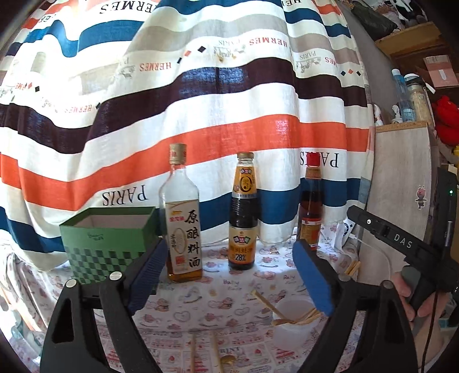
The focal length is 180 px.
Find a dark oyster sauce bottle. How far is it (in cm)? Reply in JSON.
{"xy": [242, 212], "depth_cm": 33.9}
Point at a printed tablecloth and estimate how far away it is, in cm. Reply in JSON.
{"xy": [200, 298], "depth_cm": 29.9}
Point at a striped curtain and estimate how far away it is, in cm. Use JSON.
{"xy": [200, 100], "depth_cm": 30.0}
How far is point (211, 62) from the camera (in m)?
0.29
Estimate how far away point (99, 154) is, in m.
0.26
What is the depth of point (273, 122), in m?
0.29
